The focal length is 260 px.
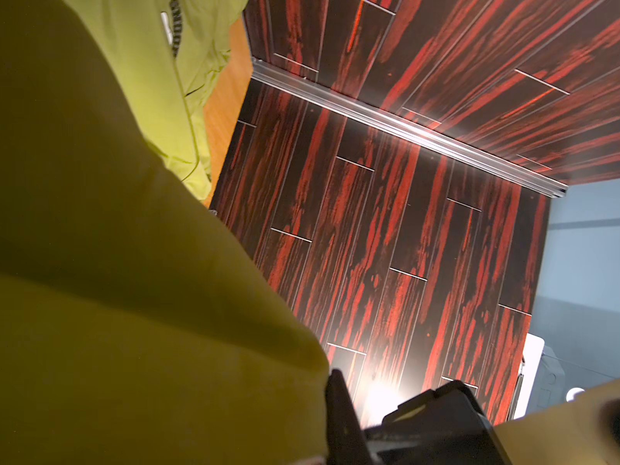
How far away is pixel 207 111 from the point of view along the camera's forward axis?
1.556 ft

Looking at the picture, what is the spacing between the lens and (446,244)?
0.72m

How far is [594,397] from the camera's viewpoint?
10.3cm

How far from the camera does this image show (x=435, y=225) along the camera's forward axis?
72.2cm

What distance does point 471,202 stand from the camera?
73.5 cm

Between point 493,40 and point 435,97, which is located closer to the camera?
point 493,40

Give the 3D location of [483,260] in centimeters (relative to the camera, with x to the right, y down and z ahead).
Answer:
(49.9, 7.7, 72.6)

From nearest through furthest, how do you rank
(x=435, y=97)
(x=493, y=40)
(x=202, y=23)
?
(x=202, y=23) < (x=493, y=40) < (x=435, y=97)

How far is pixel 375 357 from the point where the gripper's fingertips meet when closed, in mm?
675

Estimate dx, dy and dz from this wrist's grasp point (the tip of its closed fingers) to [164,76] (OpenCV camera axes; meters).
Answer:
(-0.133, -0.183, 0.150)

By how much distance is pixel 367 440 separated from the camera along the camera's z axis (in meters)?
0.06

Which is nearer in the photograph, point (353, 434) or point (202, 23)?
point (353, 434)

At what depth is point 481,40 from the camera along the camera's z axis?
41.5 centimetres

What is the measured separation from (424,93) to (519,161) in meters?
0.37

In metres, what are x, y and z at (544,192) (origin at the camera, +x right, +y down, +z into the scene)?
(0.700, -0.111, 0.752)

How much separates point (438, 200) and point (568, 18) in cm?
43.1

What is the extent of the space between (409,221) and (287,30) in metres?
0.51

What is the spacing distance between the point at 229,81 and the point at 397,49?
329 mm

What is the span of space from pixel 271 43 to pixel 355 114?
25.9cm

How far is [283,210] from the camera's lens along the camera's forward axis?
2.273 ft

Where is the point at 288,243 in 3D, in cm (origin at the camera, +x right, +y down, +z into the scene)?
(-5.3, 2.9, 68.9)

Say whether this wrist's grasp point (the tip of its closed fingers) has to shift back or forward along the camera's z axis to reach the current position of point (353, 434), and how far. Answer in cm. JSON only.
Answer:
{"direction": "back", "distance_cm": 2.8}

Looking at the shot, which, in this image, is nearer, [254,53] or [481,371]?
[254,53]

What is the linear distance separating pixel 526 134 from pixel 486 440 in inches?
27.17

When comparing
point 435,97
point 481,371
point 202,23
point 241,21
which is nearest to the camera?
point 202,23

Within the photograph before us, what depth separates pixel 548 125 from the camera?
53.4 cm

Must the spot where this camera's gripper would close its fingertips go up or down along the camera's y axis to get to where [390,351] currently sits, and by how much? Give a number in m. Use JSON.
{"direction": "down", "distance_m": 0.249}
